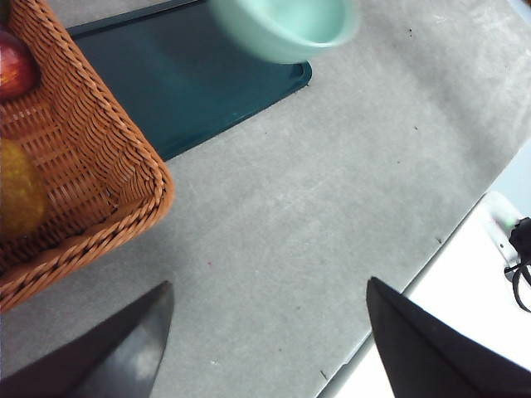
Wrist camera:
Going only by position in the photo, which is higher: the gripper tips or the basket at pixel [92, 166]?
The basket at pixel [92, 166].
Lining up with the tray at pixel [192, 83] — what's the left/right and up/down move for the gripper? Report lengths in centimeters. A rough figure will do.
Left by 9 centimeters / up by 5 centimeters.
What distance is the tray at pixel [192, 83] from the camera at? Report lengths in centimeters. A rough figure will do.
40 centimeters.
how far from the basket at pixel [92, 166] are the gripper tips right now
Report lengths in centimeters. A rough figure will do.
25 centimeters.
